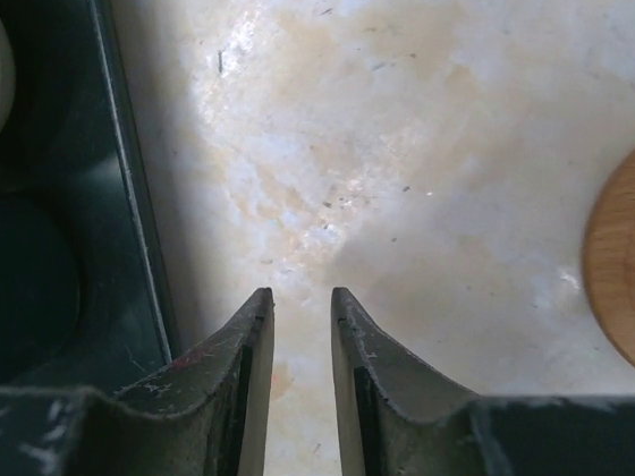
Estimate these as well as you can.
Measured from the camera, point (x=409, y=119) is 16cm away.
The distance between the lens and point (x=124, y=357) is 22cm.
The camera is separated from point (x=271, y=330) by 14cm.
